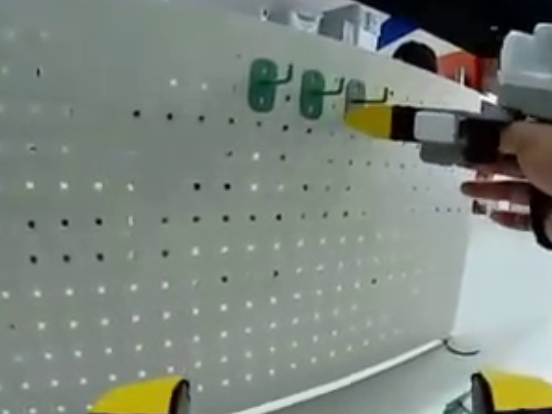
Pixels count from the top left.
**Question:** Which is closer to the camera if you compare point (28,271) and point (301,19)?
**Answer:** point (28,271)

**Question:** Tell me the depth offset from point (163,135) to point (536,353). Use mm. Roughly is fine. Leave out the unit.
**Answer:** 180

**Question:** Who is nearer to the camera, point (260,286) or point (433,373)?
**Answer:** point (260,286)

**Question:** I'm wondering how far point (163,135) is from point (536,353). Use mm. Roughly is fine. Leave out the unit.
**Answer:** 567

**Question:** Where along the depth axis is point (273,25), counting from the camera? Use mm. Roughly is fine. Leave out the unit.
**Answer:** 312

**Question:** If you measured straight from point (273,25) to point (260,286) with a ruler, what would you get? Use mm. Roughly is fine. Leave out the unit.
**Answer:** 228

